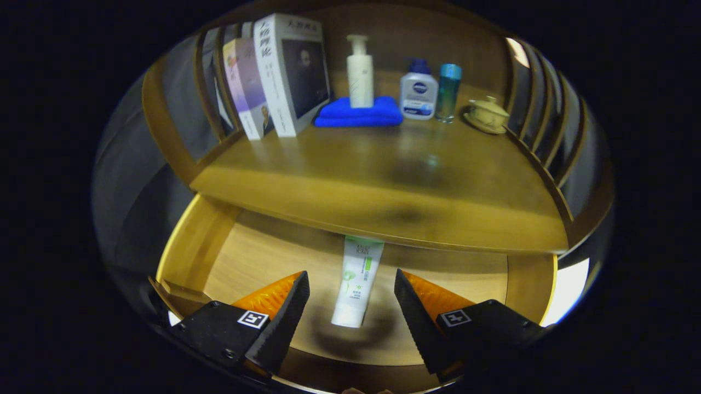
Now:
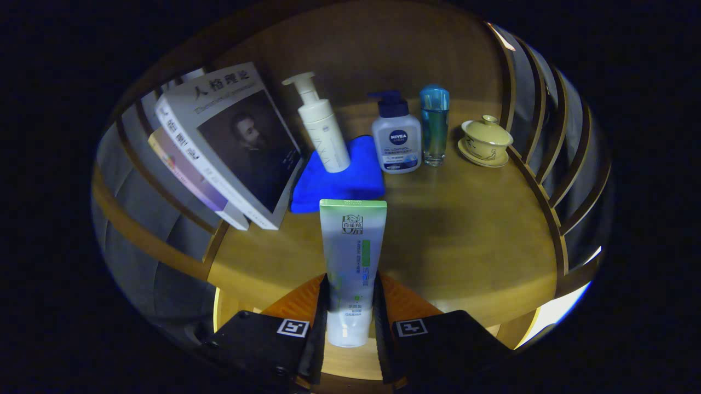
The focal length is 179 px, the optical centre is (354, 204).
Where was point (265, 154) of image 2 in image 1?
[309, 80]
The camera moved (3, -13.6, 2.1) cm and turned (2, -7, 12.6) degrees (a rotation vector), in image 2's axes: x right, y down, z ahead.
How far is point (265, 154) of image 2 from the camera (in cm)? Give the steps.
Match in image 1: (309, 80)
Lens distortion: too large to triangulate
Depth by eye ≈ 23.3 cm
